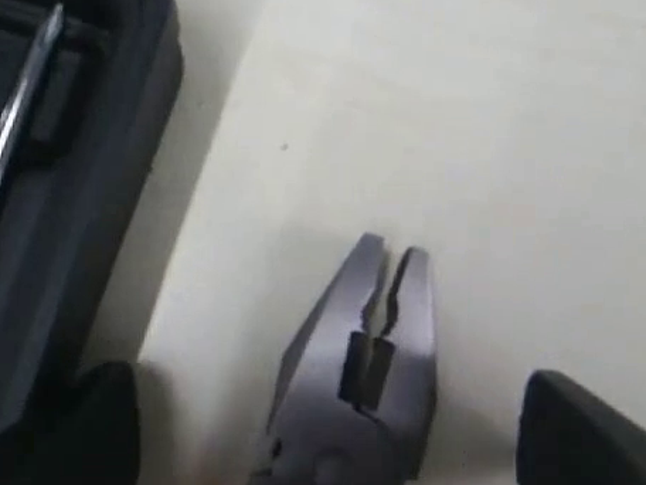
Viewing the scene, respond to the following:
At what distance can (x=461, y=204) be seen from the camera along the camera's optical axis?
13.7cm

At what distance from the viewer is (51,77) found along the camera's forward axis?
12.3 centimetres

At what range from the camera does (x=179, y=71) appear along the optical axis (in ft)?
0.427

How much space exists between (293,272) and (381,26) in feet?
0.176

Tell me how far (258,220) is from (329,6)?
4.7 centimetres

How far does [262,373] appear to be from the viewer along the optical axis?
0.130m

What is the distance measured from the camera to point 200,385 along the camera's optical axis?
129 millimetres

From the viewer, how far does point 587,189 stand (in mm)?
138

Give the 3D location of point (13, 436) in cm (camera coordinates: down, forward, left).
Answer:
(2.5, 8.8, 3.9)

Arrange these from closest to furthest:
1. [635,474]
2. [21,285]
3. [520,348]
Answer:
[635,474]
[21,285]
[520,348]

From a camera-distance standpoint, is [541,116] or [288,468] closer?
[288,468]

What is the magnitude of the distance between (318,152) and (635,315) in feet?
0.222

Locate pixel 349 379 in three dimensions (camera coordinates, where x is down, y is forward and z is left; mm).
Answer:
(23, 119, -4)

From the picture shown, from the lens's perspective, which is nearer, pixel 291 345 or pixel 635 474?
pixel 635 474

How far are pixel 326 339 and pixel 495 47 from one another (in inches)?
2.72

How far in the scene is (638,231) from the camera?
137mm

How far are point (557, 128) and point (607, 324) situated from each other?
0.128 feet

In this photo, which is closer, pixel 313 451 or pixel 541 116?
pixel 313 451

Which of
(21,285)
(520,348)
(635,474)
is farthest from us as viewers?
(520,348)

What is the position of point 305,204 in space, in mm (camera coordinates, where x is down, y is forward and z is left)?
(-7, 136, 3)

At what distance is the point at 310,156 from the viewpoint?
5.42 inches

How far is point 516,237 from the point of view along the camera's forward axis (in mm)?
136

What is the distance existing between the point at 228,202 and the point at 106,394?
4.6 cm
